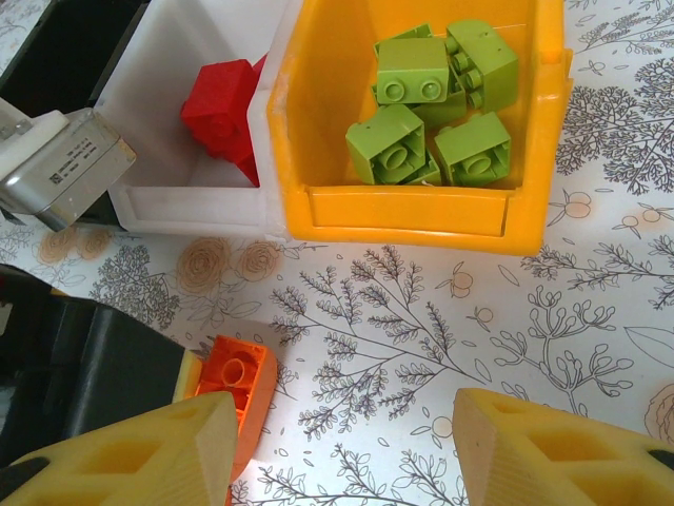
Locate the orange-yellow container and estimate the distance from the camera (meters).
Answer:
(411, 211), 0.185 meters

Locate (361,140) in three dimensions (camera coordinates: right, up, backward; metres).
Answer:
(0.010, 0.051, -0.187)

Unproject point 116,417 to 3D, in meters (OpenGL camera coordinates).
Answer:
(-0.076, -0.056, -0.138)

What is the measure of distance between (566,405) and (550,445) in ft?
0.386

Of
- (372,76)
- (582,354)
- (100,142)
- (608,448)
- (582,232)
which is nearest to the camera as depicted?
(608,448)

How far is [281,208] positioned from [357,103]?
0.309 feet

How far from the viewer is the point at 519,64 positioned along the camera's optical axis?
223 mm

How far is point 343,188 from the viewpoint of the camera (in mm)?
194

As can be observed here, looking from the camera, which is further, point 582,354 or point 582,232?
point 582,232

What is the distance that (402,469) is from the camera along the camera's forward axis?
18.0 centimetres

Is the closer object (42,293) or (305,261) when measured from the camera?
(42,293)

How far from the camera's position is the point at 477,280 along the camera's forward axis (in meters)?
0.203

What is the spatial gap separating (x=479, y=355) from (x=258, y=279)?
5.13 inches

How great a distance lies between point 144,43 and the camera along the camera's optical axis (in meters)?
0.254

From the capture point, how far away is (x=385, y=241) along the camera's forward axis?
19.8cm

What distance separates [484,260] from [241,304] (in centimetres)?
13.8

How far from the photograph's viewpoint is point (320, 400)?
0.204 metres

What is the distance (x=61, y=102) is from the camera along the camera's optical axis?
0.324 m
